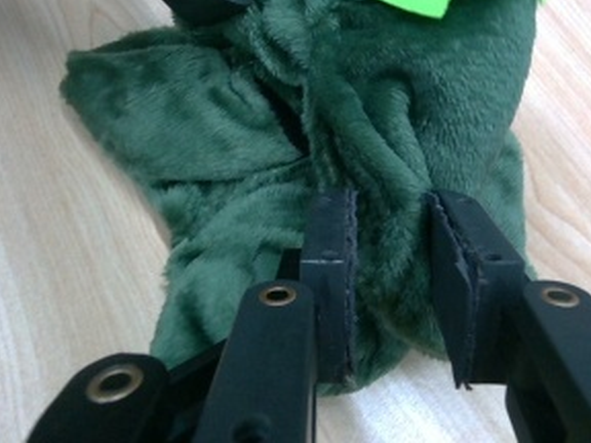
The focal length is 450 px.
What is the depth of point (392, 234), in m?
0.098
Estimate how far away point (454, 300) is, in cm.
8.2
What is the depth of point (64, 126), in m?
0.170
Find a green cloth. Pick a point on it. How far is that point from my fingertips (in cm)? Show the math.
Where the fingertips would meet: at (387, 222), depth ≈ 11.2 cm
Green cloth: at (399, 83), depth ≈ 12.4 cm
Forward = object depth − fingertip depth = 12.4 − 11.2 = 1.2 cm
Right of the fingertips ≈ 0.4 cm
Down from the fingertips ≈ -3.8 cm
Straight-line distance = √(forward² + right² + down²) = √(1.2² + 0.4² + (-3.8)²) = 4.0 cm
